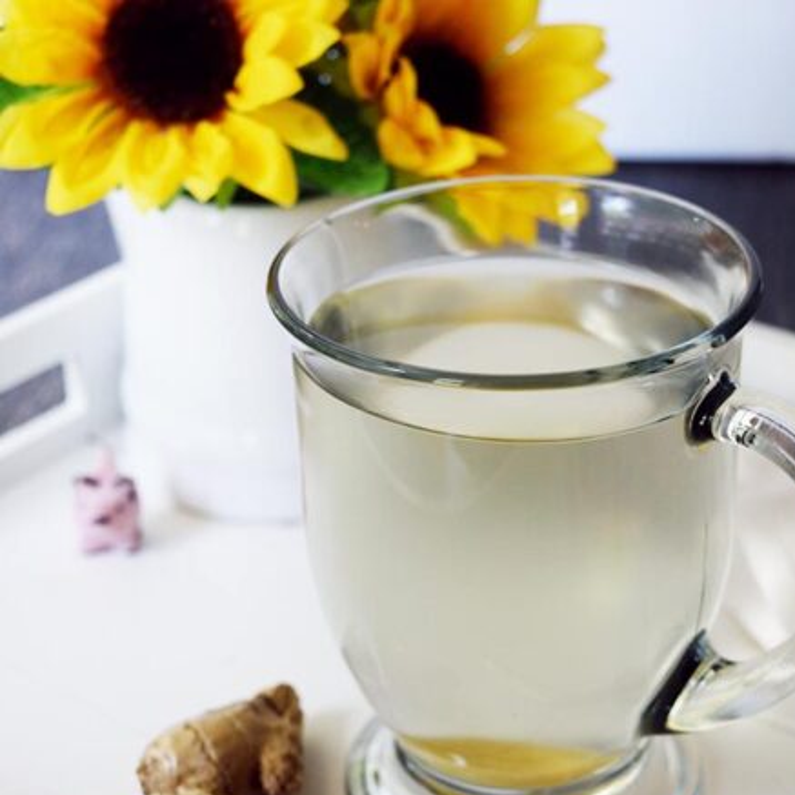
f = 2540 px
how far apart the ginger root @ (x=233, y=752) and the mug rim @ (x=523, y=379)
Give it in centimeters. About 12.3 cm
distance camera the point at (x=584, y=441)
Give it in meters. About 0.476 m
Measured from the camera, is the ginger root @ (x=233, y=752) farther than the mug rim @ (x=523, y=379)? Yes
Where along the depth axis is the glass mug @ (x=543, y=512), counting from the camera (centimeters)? About 48.2 cm
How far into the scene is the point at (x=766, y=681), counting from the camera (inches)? About 19.9 in
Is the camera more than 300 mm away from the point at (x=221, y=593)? Yes
